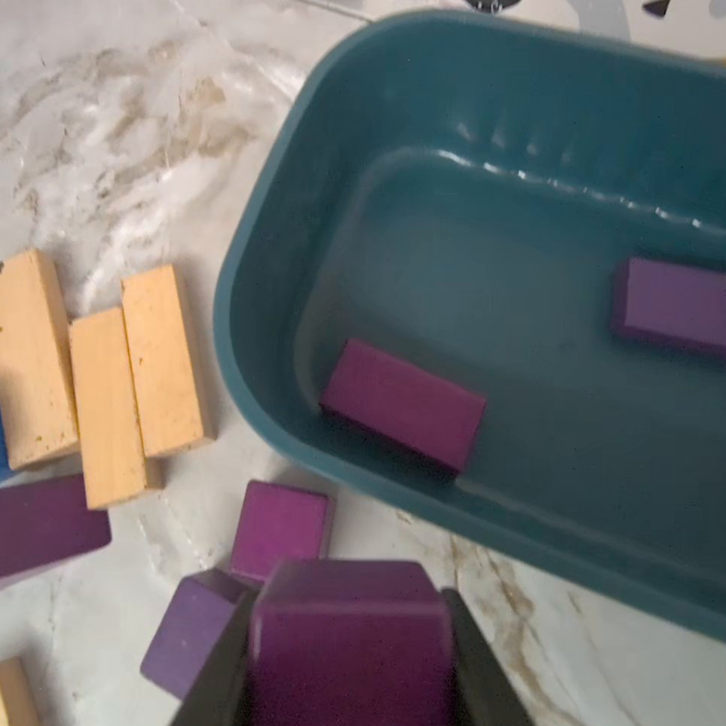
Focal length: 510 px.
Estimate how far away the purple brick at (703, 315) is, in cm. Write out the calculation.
True size ~ 3.1 cm
Endpoints: (697, 351), (712, 271)
Size in the image = sqrt((712 - 697)**2 + (351 - 271)**2) = 81 px
Distance from the camera = focal length * true size / size in the image = 510 * 3.1 / 81 = 19.5 cm
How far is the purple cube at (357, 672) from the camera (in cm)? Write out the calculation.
True size ~ 3.0 cm
Endpoints: (250, 672), (451, 672)
Size in the image = 451 - 250 = 201 px
Distance from the camera = focal length * true size / size in the image = 510 * 3.0 / 201 = 7.6 cm
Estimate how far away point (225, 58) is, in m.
0.278
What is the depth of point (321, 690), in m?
0.075
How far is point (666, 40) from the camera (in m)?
0.267
